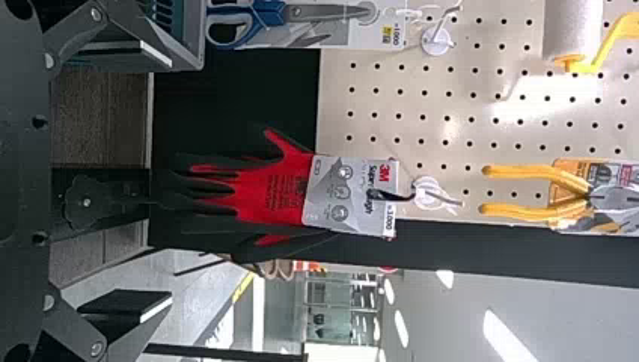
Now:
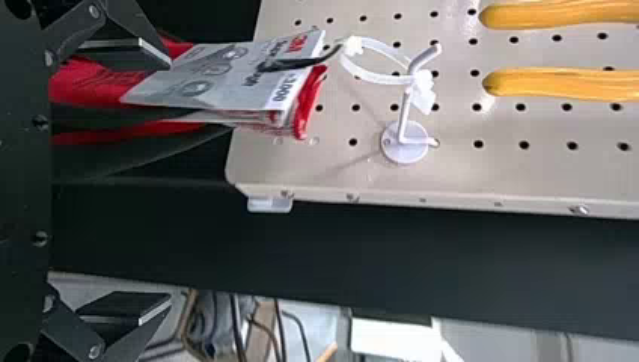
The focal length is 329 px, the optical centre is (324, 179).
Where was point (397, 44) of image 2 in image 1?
[423, 115]
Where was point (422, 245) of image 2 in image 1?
[424, 231]
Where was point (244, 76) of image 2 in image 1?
[362, 202]
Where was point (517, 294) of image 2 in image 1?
[472, 257]
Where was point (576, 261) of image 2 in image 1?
[504, 240]
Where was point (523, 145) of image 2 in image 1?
[490, 192]
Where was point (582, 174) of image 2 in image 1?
hidden
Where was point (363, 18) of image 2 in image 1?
[401, 90]
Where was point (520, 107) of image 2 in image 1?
hidden
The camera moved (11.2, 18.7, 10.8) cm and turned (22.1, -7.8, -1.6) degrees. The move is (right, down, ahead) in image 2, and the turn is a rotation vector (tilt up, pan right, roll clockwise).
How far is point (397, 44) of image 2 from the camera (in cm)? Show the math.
Same point in image 1: (423, 115)
Lens distortion: small
Corrected for the turn = (423, 115) rotated by (-22.1, 7.8, 1.6) degrees = (475, 247)
Disparity in y = 247 − 44 = 203 px
Pixels from centre = 247 − 179 = 68 px
Depth = (focal length × move down − pixels from centre × move ahead) ÷ disparity = (329 × 18.7 − 68 × 10.8) ÷ 203 = (6152.3 − 734.4) ÷ 203 = 5417.9 ÷ 203 = 26.7 cm
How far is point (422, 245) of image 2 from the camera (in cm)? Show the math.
Same point in image 1: (424, 231)
Lens distortion: small
Corrected for the turn = (424, 231) rotated by (-22.1, 7.8, 1.6) degrees = (493, 390)
Disparity in y = 390 − 245 = 145 px
Pixels from centre = 390 − 179 = 211 px
Depth = (focal length × move down − pixels from centre × move ahead) ÷ disparity = (329 × 18.7 − 211 × 10.8) ÷ 145 = (6152.3 − 2278.8) ÷ 145 = 3873.5 ÷ 145 = 26.7 cm
